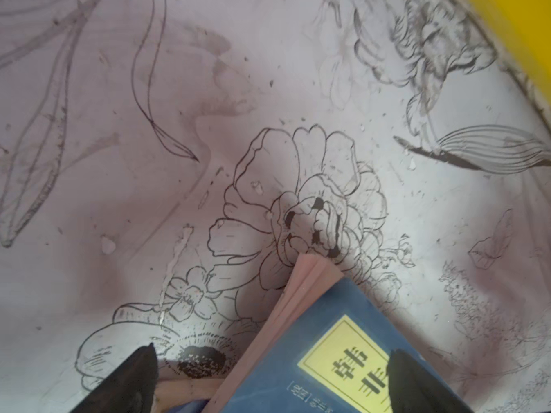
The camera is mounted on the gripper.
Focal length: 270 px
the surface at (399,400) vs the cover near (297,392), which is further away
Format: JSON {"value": "cover near (297,392)"}
